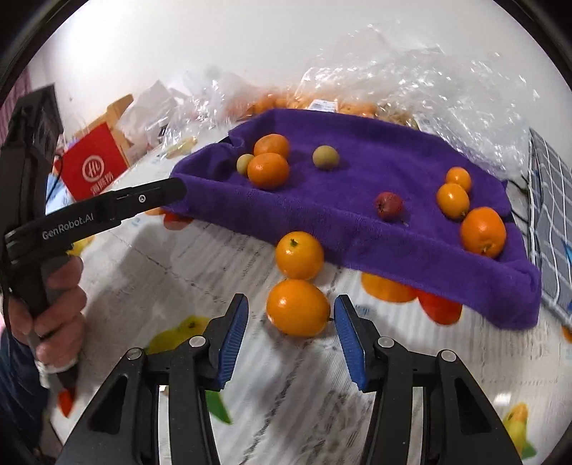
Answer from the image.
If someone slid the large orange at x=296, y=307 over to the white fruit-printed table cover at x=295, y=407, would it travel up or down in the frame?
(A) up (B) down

(B)

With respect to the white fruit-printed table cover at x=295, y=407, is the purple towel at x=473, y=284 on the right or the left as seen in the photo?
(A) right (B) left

(A)

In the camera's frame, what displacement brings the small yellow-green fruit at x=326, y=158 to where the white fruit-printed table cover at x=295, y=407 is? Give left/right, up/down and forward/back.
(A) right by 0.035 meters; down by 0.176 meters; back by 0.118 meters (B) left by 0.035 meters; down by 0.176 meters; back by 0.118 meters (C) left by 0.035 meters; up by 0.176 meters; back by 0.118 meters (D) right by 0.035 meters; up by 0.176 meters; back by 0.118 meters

(B)

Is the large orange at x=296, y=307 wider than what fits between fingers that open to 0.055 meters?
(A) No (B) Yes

(A)

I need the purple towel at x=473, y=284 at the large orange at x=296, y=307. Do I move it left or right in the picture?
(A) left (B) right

(A)

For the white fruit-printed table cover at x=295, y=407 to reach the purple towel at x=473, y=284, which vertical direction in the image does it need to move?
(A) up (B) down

(A)

